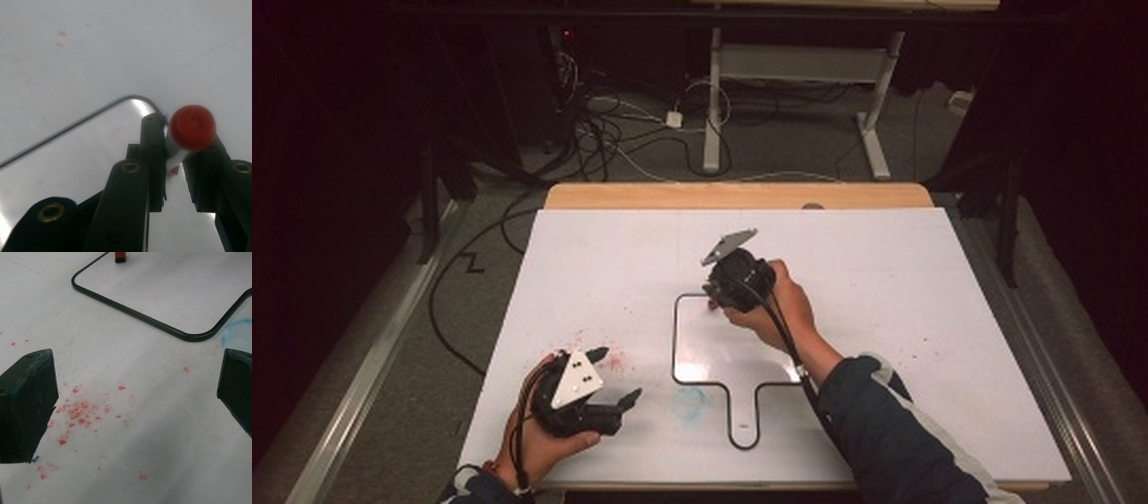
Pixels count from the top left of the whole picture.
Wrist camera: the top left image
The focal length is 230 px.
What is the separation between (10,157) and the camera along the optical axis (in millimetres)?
165

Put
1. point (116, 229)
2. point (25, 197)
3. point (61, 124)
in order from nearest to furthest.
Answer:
point (116, 229)
point (25, 197)
point (61, 124)

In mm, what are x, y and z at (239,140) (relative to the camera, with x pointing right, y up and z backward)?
(94, -12, -179)

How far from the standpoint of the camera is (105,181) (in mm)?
158

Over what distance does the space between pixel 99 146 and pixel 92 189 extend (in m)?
0.03

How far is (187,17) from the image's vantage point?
0.23 metres

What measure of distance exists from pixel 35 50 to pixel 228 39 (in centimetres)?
18.1

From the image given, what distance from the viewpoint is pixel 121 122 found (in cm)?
17.6

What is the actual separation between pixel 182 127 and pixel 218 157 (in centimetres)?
1.9

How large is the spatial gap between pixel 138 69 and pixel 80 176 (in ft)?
0.33

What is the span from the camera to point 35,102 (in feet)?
0.60

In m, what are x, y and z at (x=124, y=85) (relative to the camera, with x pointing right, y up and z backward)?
(-0.001, 0.034, -0.192)

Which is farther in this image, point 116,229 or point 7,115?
point 7,115

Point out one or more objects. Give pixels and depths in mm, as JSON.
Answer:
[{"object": "marker", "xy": [192, 127], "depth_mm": 69}]

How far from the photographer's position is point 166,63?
203 millimetres

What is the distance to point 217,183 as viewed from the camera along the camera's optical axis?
0.247ft

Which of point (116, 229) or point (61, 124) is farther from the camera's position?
point (61, 124)

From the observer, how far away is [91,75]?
7.63 inches
